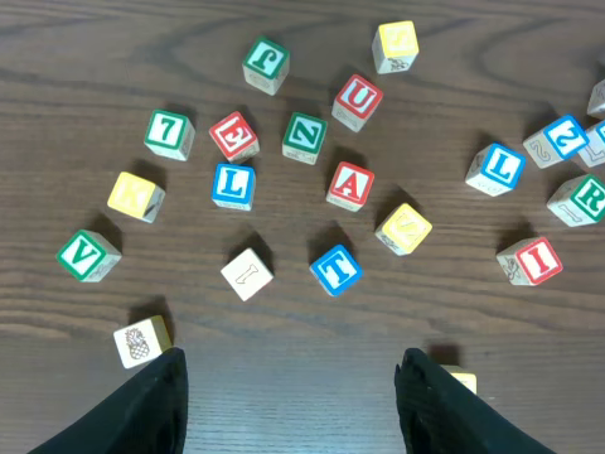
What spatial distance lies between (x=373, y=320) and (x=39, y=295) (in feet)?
0.923

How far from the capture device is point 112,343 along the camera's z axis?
0.332m

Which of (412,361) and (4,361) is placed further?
(4,361)

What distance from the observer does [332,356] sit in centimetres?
34.0

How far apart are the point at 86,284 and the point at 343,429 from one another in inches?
9.64

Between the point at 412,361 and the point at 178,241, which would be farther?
the point at 178,241

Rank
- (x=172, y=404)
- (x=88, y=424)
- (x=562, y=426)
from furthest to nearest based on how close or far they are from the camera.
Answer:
(x=562, y=426)
(x=172, y=404)
(x=88, y=424)

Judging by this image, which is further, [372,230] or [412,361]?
[372,230]

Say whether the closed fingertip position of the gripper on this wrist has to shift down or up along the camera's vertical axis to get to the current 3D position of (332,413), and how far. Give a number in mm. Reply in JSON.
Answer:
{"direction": "down", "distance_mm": 118}

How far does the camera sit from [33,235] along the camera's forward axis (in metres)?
0.341

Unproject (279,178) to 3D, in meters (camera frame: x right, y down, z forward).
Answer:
(-0.021, -0.042, 0.357)

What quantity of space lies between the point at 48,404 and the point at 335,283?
254 millimetres

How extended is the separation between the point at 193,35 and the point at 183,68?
3.3 cm

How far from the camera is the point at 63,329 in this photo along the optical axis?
332 mm

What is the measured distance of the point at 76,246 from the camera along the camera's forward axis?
0.312 m

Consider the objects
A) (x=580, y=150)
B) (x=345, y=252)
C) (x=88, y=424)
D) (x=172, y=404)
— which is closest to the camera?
(x=88, y=424)

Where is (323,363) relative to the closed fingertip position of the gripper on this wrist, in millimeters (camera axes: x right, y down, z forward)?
(21, 79, 244)

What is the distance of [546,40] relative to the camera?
1.267 ft

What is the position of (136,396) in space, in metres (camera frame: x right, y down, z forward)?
(-0.028, 0.029, 0.068)

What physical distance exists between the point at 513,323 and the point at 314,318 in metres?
0.169

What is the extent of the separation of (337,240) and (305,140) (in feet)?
0.288

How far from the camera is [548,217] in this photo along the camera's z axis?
14.32 inches

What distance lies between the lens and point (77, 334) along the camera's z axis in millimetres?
332

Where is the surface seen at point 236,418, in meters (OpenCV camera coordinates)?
(-0.054, 0.155, 0.330)

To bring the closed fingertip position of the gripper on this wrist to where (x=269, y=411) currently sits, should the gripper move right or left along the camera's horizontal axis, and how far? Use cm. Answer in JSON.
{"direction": "left", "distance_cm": 2.3}

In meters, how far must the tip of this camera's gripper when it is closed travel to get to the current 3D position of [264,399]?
0.262

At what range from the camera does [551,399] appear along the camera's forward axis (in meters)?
0.344
